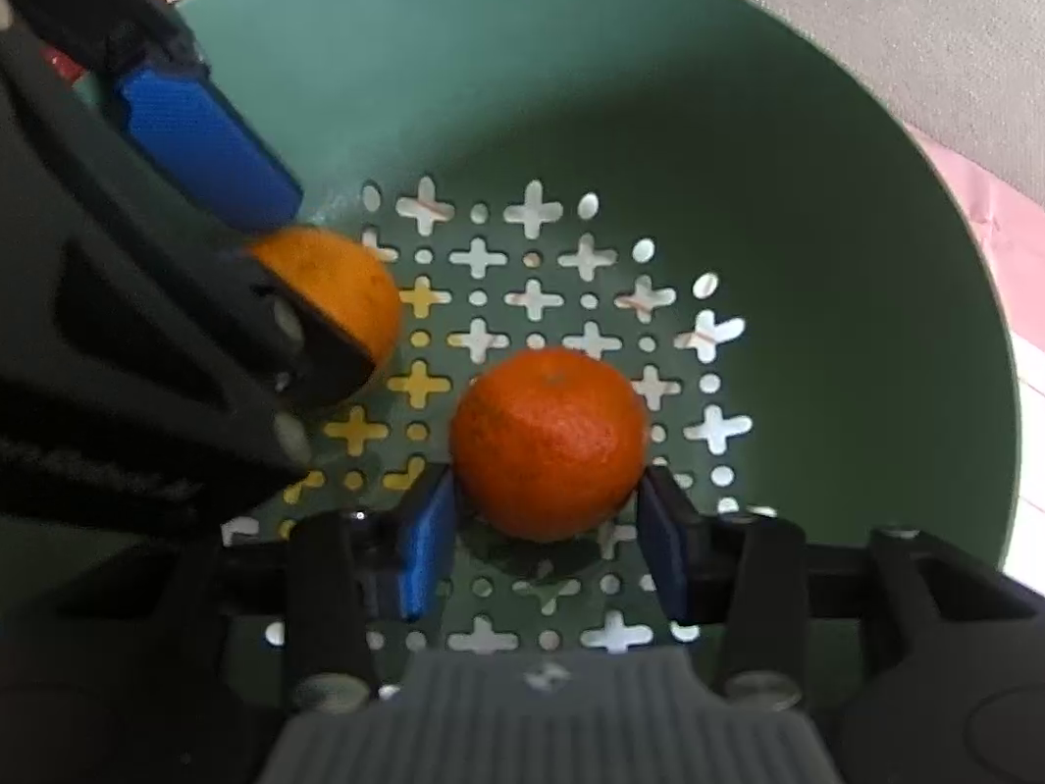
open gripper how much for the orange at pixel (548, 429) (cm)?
3.7
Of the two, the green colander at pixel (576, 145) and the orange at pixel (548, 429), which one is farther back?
green colander
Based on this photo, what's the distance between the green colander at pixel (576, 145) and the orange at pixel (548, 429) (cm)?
10.2
